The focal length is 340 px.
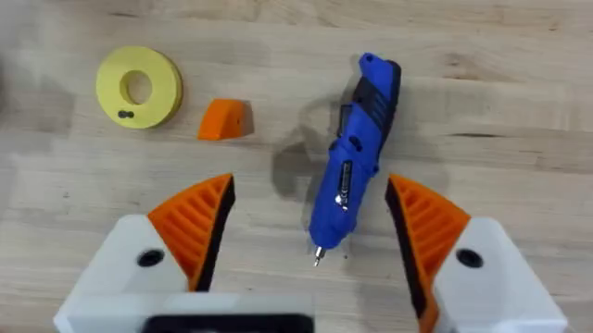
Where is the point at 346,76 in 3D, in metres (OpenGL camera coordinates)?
(0.051, 0.093, -0.370)

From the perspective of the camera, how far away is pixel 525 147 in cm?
36.9

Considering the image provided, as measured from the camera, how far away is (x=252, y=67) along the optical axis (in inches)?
14.73

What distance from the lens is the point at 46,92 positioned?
0.389 metres

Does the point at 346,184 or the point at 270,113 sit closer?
the point at 346,184

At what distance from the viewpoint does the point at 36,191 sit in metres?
0.405

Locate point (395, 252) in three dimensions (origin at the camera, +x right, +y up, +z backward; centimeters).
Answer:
(10.9, -10.4, -39.0)

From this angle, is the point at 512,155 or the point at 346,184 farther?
the point at 512,155

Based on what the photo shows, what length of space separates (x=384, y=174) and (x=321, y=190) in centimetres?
7.8

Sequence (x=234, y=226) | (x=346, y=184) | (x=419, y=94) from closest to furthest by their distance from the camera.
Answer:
(x=346, y=184), (x=419, y=94), (x=234, y=226)

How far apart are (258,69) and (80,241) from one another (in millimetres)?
299

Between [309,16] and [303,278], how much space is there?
29.8 centimetres

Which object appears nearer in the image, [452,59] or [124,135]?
[452,59]

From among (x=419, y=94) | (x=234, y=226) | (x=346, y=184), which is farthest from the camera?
(x=234, y=226)

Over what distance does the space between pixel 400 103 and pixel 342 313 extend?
254 millimetres

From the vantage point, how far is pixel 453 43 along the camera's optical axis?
14.18 inches

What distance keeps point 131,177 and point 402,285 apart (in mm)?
341

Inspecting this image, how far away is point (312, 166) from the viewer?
384mm

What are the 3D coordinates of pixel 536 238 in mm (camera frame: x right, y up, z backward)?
(266, -87, -380)

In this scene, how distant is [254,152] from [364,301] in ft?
0.715

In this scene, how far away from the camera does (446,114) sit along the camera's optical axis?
36.9 cm

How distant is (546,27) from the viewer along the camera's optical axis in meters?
0.353

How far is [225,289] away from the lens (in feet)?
1.338
